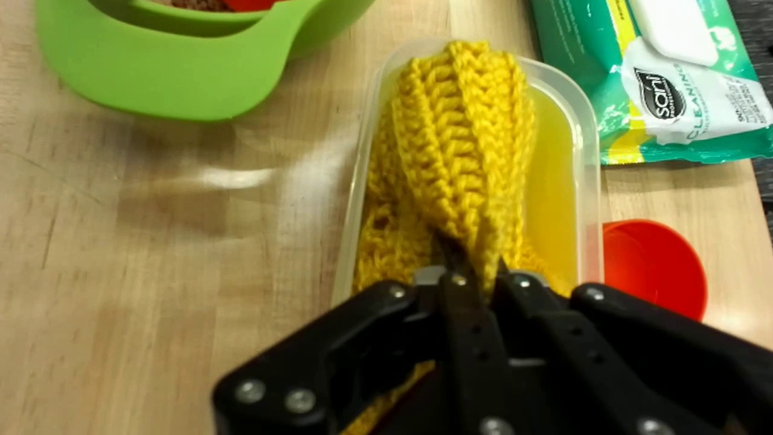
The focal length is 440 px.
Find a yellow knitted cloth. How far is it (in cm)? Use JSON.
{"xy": [452, 150], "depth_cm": 14.7}
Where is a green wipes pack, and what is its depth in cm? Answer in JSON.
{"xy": [653, 55], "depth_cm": 27.1}
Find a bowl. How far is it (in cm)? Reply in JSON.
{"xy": [162, 61], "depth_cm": 16.1}
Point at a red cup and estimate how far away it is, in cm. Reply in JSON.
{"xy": [653, 269], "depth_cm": 24.8}
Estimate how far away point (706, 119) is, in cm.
26.7
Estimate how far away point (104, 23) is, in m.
0.16
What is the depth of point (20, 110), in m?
0.23
